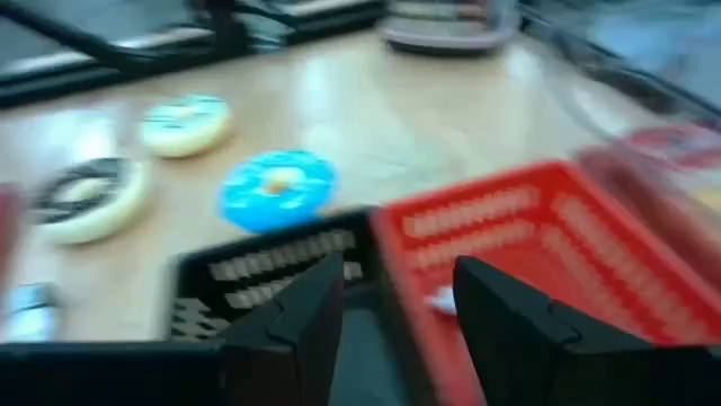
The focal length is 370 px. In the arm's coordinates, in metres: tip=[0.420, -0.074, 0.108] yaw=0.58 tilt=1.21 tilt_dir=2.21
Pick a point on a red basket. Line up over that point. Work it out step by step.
Red basket: at (530, 219)
Where the gripper would land: (411, 403)
Error right in the image ~ 0.082 m
Error up in the image ~ 0.091 m
Image right, in the arm's axes = (cos(yaw), sin(yaw)) = (cos(0.58), sin(0.58)) = (0.836, 0.548)
Image up, in the arm's axes = (-sin(yaw), cos(yaw)) = (-0.548, 0.836)
Move = error right * image right + error up * image up = 0.082 * (0.836, 0.548) + 0.091 * (-0.548, 0.836) = (0.019, 0.121) m
Target = tip + move = (0.420, -0.074) + (0.019, 0.121) = (0.439, 0.047) m
Distance to move = sqrt(0.019**2 + 0.121**2) = 0.122 m
Lined up to begin with (within 0.02 m)? 0.122 >= 0.02, so no
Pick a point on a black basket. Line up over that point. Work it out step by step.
Black basket: at (233, 274)
Where the gripper would land: (411, 403)
Error right in the image ~ -0.090 m
Error up in the image ~ 0.056 m
Image right, in the arm's axes = (cos(yaw), sin(yaw)) = (cos(0.58), sin(0.58)) = (0.836, 0.548)
Image up, in the arm's axes = (-sin(yaw), cos(yaw)) = (-0.548, 0.836)
Move = error right * image right + error up * image up = -0.090 * (0.836, 0.548) + 0.056 * (-0.548, 0.836) = (-0.106, -0.003) m
Target = tip + move = (0.420, -0.074) + (-0.106, -0.003) = (0.314, -0.077) m
Distance to move = sqrt((-0.106)**2 + (-0.003)**2) = 0.106 m
Lined up to begin with (within 0.02 m)? 0.106 >= 0.02, so no
